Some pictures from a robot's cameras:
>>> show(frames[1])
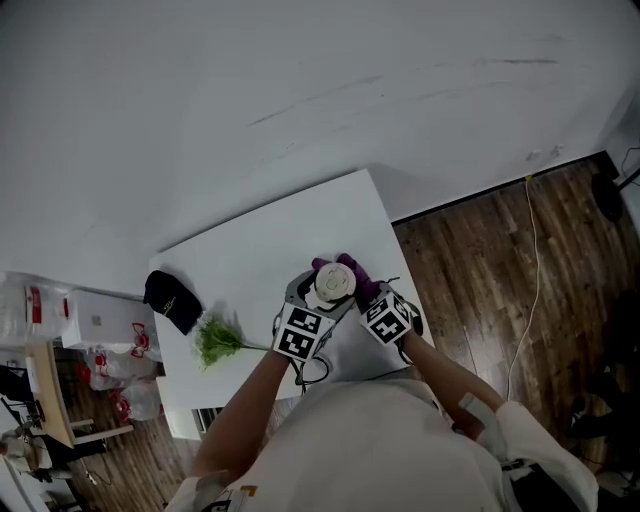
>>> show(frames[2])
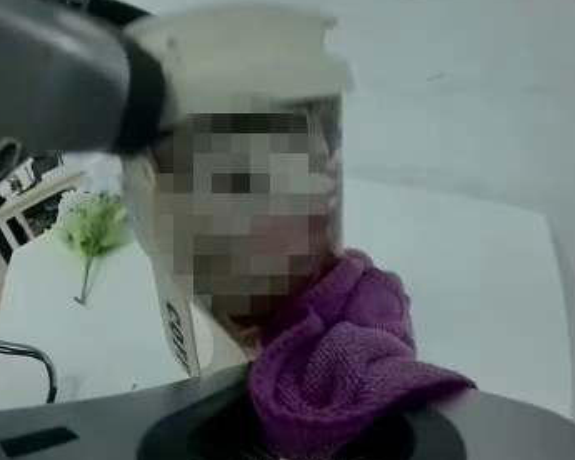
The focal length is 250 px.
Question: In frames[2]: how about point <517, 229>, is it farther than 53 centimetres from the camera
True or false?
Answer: false

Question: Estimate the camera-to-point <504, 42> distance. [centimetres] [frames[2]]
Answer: Its depth is about 23.0 centimetres.

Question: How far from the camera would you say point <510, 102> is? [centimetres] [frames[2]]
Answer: 26.4 centimetres from the camera.

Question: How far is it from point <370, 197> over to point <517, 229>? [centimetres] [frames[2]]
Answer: I'd say 22.9 centimetres.

